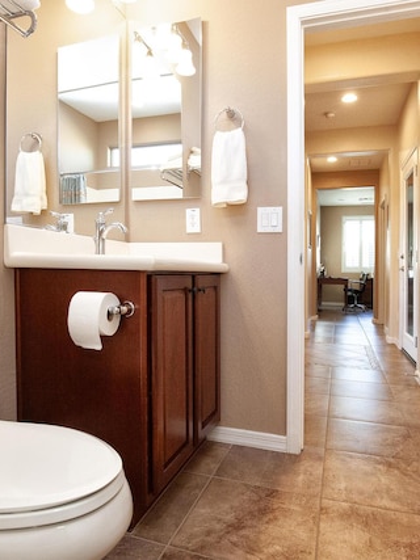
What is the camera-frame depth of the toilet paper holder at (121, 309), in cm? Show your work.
Opposite edges: (107, 309), (135, 309)
Real size parallel to the image plane ≈ 8.4 cm
Size in the image = 135 − 107 = 28 px
Focal length ≈ 390 px
Depth = focal length × real size / size in the image = 390 × 8.4 / 28 = 117.0 cm
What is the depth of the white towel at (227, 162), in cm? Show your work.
Opposite edges: (229, 130), (229, 205)
Real size parallel to the image plane ≈ 34.1 cm
Size in the image = 205 − 130 = 75 px
Depth = focal length × real size / size in the image = 390 × 34.1 / 75 = 177.3 cm
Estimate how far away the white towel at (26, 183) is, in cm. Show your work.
Opposite edges: (35, 150), (28, 213)
Real size parallel to the image plane ≈ 23.8 cm
Size in the image = √((35 − 28)² + (213 − 150)²) = 63 px
Depth = focal length × real size / size in the image = 390 × 23.8 / 63 = 147.3 cm
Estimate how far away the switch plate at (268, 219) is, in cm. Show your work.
Opposite edges: (269, 206), (269, 233)
Real size parallel to the image plane ≈ 12.3 cm
Size in the image = 233 − 206 = 27 px
Depth = focal length × real size / size in the image = 390 × 12.3 / 27 = 177.7 cm
